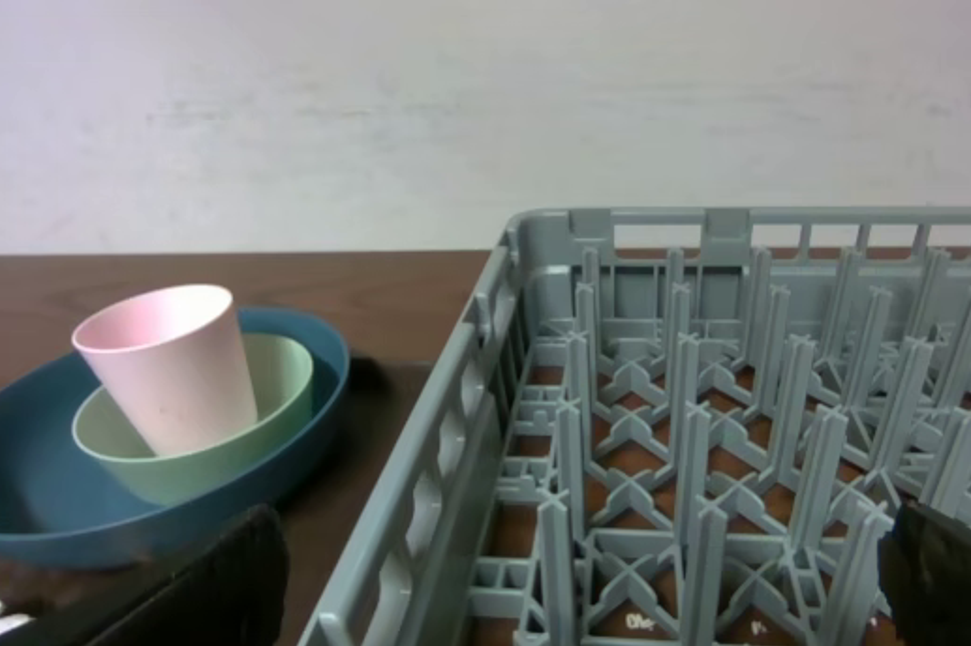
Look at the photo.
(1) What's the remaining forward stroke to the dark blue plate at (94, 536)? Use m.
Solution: Approx. 0.12 m
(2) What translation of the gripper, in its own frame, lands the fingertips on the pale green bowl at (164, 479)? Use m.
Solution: Left by 0.20 m, down by 0.11 m and forward by 0.16 m
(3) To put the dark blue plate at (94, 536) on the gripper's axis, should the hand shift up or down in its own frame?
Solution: Down
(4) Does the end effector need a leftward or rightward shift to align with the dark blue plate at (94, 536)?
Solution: Left
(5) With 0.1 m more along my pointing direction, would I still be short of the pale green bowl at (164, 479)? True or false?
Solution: True
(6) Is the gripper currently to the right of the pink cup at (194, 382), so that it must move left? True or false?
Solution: True
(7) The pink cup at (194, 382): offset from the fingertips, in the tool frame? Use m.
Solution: Left by 0.20 m, down by 0.08 m and forward by 0.20 m
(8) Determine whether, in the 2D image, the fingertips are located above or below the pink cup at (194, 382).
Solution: Below
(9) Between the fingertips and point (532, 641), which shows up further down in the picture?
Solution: Point (532, 641)
